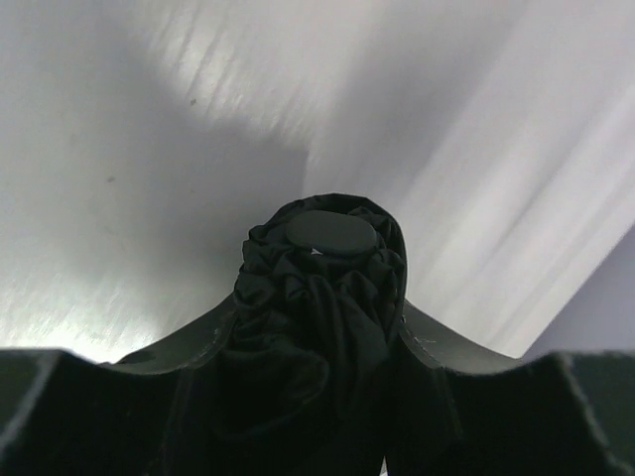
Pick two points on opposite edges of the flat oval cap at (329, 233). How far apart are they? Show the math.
Actual span: about 2.4 cm
Edges: (287, 226), (377, 241)
Span in pixels = sqrt((377 - 287)^2 + (241 - 226)^2) = 91 px
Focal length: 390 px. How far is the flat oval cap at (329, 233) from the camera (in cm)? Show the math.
Distance = focal length * actual span / span in pixels = 390 * 2.4 / 91 = 10.3 cm
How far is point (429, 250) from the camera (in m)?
0.212
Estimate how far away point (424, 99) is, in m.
0.143
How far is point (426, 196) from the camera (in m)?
0.181
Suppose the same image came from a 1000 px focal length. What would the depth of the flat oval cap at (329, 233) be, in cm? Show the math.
Distance = focal length * actual span / span in pixels = 1000 * 2.4 / 91 = 26.4 cm
